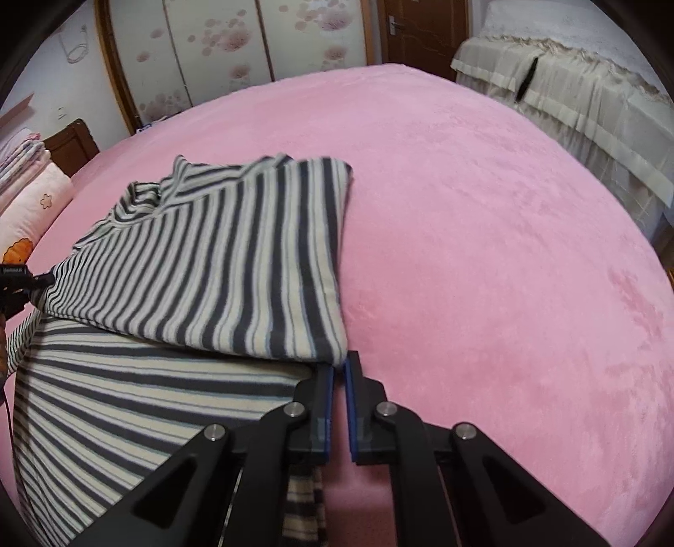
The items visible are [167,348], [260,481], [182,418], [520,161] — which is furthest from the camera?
[520,161]

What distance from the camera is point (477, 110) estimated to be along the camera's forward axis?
1.041ft

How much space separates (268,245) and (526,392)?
166 millimetres

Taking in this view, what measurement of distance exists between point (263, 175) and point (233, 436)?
0.194 meters

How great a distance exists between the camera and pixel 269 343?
4.44 inches

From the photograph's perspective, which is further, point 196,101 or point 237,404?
point 196,101

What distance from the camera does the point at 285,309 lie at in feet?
0.410

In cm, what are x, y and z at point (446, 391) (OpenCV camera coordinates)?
(4.8, 4.5, 10.1)

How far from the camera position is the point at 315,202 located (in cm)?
16.7

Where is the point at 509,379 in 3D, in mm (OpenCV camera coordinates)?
(81, 42, 97)

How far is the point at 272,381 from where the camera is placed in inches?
4.41

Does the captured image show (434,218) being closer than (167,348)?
No

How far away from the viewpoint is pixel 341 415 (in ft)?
0.337

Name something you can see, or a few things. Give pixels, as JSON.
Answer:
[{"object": "cream frilled cover", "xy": [581, 97]}]

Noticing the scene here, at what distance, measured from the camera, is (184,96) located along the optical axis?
4.366 feet

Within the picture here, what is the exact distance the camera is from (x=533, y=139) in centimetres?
25.0

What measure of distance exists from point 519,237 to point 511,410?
114 millimetres

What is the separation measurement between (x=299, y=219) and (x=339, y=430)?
0.124 meters
